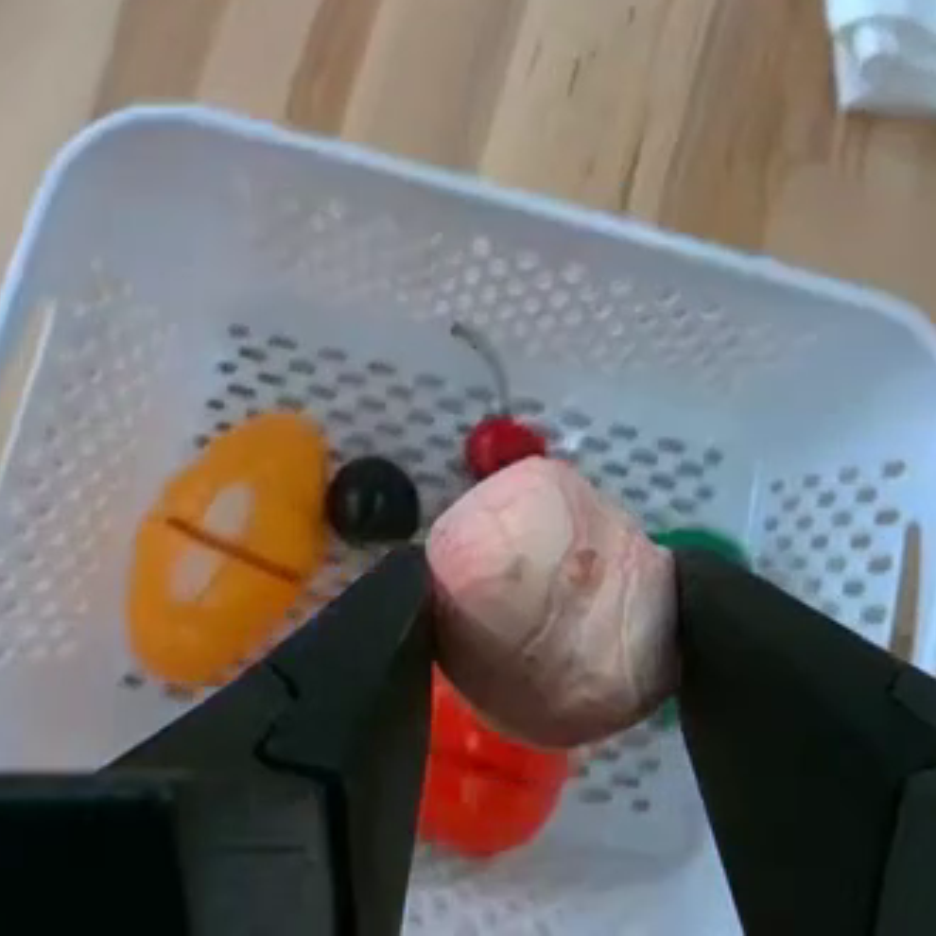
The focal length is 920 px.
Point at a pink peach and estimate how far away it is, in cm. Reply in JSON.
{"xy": [546, 597], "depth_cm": 9.4}
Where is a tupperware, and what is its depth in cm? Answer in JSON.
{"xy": [860, 426], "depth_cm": 21.4}
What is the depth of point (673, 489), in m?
0.26
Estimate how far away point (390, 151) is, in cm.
27.6
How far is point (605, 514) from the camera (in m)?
0.10
